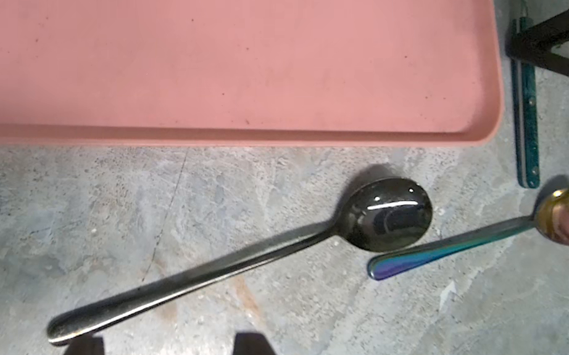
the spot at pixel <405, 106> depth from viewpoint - 28.2 cm.
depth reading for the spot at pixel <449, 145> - 28.9 cm.
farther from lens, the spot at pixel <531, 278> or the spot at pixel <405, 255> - The spot at pixel <531, 278>.
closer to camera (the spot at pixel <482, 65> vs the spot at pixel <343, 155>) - The spot at pixel <343, 155>.
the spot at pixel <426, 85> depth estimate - 29.4 cm.
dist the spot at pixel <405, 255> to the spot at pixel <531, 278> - 12.3 cm.
